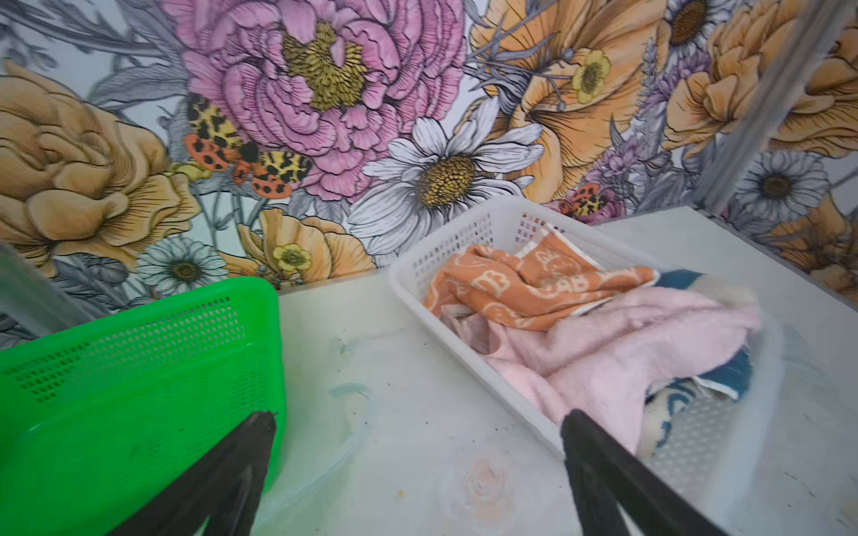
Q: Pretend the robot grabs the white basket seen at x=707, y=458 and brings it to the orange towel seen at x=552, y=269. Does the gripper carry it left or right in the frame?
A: left
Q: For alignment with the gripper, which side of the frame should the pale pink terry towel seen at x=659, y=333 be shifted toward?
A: left
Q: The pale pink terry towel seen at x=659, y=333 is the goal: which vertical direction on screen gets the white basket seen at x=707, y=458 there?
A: up
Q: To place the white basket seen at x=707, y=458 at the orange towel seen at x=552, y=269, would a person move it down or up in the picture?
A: up
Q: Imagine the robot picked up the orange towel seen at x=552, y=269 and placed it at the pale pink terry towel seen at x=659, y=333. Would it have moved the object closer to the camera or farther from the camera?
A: closer
